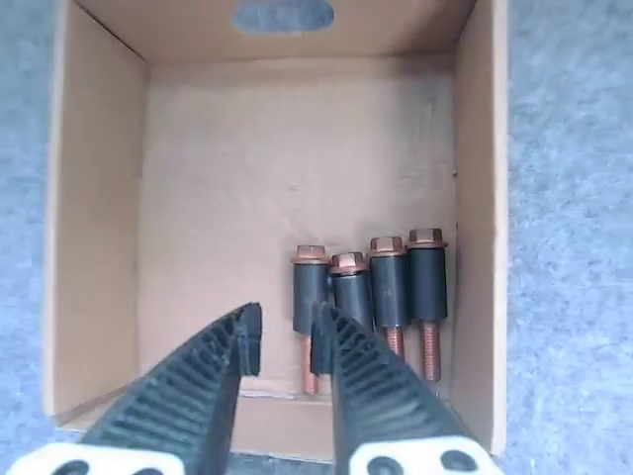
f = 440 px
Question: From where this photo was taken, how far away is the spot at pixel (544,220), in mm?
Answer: 222mm

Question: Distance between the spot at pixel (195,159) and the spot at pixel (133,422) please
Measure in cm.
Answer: 20.7cm

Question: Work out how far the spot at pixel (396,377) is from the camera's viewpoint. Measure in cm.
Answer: 9.8cm

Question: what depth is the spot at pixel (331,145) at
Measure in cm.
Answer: 24.9cm

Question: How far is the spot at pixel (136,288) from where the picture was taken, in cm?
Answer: 26.2cm

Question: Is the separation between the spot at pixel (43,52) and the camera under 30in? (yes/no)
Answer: yes

